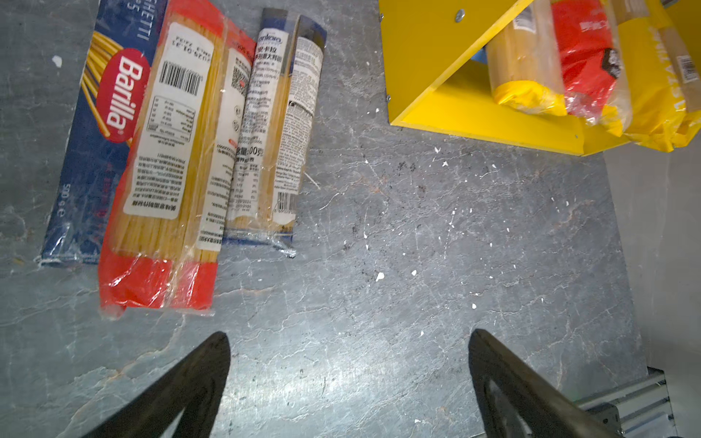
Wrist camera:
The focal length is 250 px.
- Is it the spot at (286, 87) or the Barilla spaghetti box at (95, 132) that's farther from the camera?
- the spot at (286, 87)
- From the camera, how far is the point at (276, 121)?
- 25.7 centimetres
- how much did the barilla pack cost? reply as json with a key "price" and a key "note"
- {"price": null, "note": "can't tell what it cost from the photo"}
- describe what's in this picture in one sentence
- a few packs of dry pasta lie on a scuffed grey surface, with a yellow holder full of more packages at the top right and two dark gripper fingers at the bottom.
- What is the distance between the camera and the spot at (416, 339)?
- 31.4 centimetres
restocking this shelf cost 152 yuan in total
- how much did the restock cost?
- 152 yuan
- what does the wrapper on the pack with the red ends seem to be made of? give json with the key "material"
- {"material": "plastic film"}
